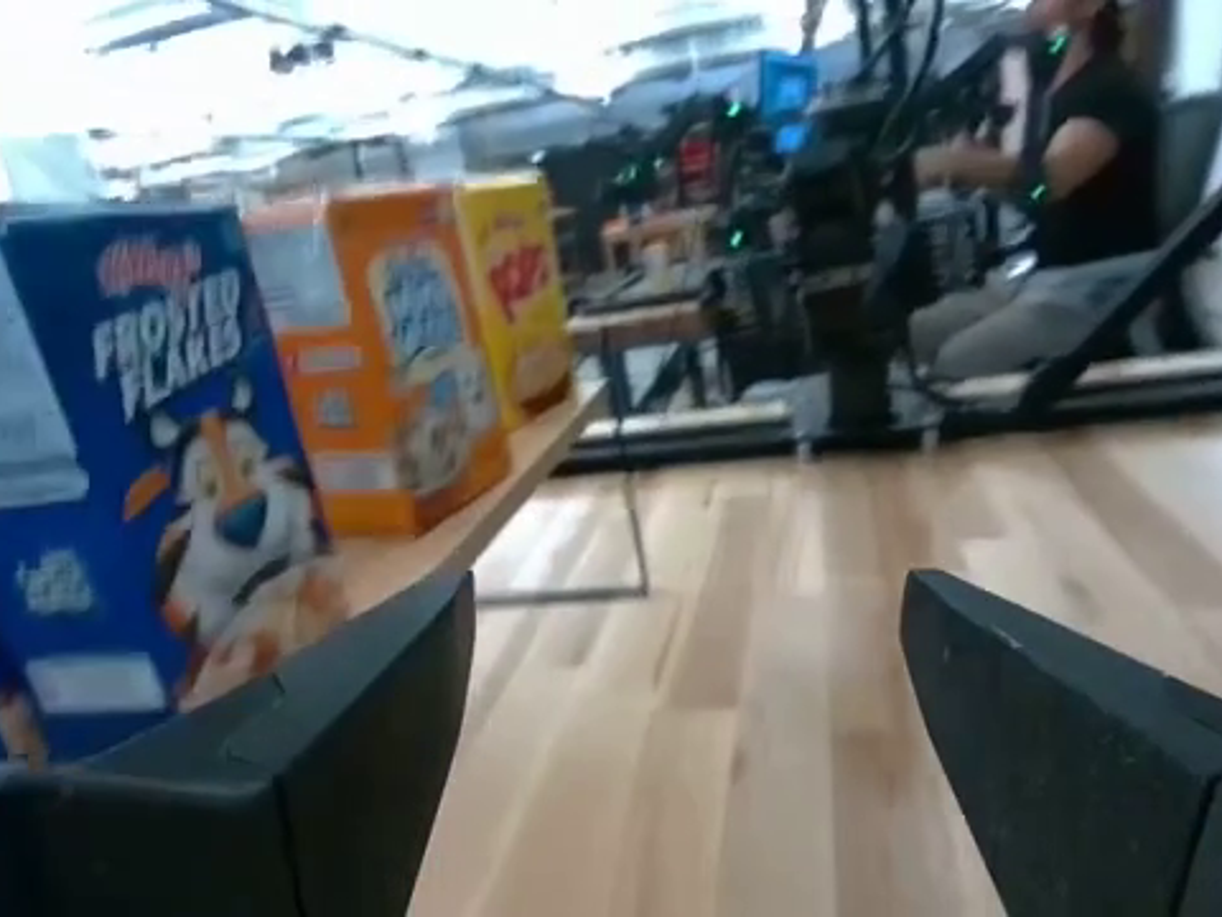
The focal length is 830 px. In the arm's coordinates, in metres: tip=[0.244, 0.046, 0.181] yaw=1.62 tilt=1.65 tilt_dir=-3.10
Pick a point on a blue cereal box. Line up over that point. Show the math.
Blue cereal box: at (67, 327)
Spot straight below the gripper: below the image
Offset right in the image ~ -0.111 m
Offset up in the image ~ 0.061 m
Image right, in the arm's axes = (cos(yaw), sin(yaw)) = (cos(1.62), sin(1.62)) = (-0.049, 0.999)
Image up, in the arm's axes = (-sin(yaw), cos(yaw)) = (-0.999, -0.049)
Move = offset right * image right + offset up * image up = -0.111 * (-0.049, 0.999) + 0.061 * (-0.999, -0.049) = (-0.056, -0.114) m
Goal = tip + move = (0.244, 0.046) + (-0.056, -0.114) = (0.188, -0.068) m
Length of the move = sqrt((-0.056)**2 + (-0.114)**2) = 0.127 m
Lined up before the move (within 0.02 m)? 0.127 >= 0.02, so no
